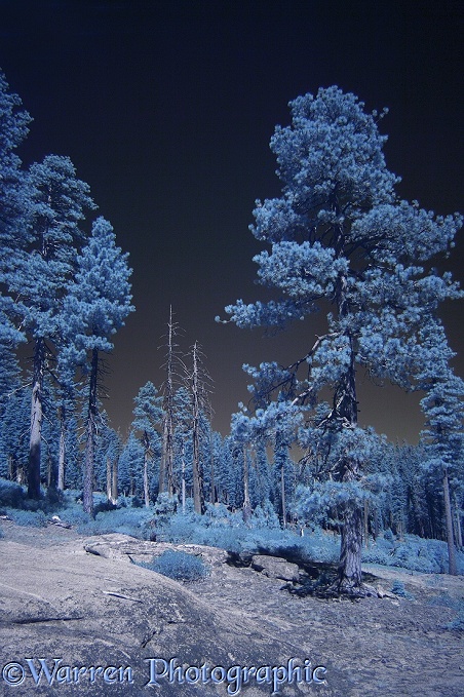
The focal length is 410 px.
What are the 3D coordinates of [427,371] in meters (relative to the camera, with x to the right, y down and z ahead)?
(11.74, 1.36, 24.41)

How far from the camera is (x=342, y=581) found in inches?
385

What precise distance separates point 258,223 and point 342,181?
2509mm

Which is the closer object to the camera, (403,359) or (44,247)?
(403,359)

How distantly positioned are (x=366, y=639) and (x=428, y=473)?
22.2 metres

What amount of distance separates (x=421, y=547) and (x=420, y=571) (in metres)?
17.9

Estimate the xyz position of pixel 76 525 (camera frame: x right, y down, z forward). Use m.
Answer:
(-6.42, 7.29, 16.80)

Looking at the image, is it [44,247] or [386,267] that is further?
[44,247]

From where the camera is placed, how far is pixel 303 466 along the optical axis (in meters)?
10.4

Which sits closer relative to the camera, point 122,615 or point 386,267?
point 122,615

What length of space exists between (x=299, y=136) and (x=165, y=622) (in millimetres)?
11477

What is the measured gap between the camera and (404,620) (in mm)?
8148

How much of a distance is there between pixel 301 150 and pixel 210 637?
1135 centimetres

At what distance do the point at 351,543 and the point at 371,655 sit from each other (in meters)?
3.79

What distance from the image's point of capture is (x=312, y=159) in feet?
35.0

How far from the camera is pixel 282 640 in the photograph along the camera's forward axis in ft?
19.2

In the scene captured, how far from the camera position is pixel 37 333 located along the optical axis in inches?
759

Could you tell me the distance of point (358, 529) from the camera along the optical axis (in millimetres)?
10031

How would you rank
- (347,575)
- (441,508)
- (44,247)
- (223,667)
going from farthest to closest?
(441,508), (44,247), (347,575), (223,667)

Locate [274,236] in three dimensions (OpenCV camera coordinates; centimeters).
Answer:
(126, -330, 1198)

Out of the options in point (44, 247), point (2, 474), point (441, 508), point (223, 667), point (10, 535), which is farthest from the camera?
point (441, 508)

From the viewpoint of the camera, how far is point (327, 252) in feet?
34.4

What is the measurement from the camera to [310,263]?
1061 centimetres
